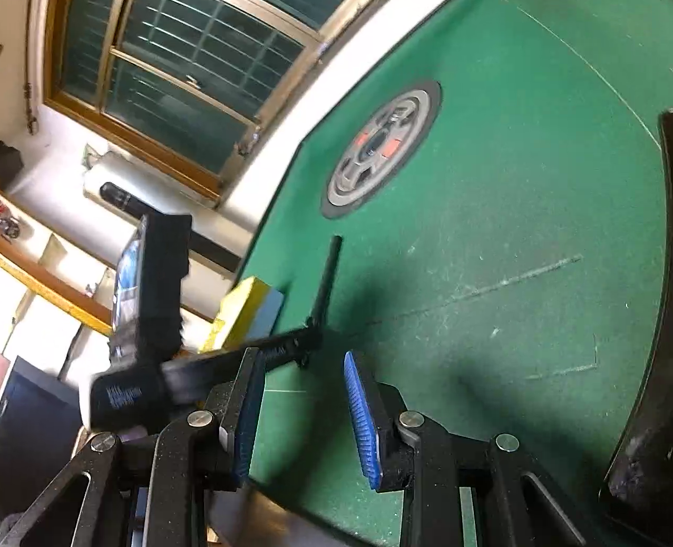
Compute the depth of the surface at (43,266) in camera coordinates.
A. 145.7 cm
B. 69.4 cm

A

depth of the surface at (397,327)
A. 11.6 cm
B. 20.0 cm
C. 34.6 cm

B

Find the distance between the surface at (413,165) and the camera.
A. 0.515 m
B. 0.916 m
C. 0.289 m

C

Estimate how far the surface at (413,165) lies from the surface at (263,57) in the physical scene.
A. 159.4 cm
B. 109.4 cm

A

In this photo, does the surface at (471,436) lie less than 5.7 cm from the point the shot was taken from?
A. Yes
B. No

B

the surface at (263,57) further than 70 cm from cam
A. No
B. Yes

B

